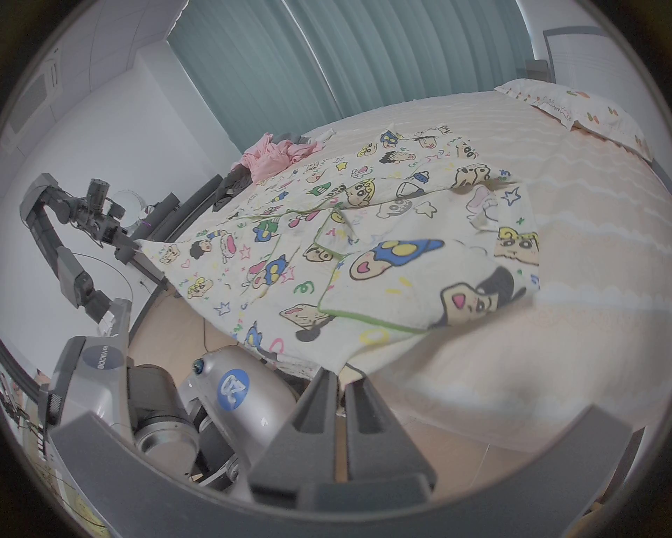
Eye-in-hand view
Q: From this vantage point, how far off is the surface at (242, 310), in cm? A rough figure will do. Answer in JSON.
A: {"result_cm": 17}
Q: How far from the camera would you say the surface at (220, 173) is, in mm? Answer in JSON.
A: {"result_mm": 2062}
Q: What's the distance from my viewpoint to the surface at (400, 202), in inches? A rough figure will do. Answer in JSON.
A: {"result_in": 8}
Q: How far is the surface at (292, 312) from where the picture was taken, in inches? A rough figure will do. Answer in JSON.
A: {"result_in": 5}
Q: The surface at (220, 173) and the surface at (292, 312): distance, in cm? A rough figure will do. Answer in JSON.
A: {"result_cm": 282}
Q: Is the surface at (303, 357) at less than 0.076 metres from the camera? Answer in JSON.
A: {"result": false}
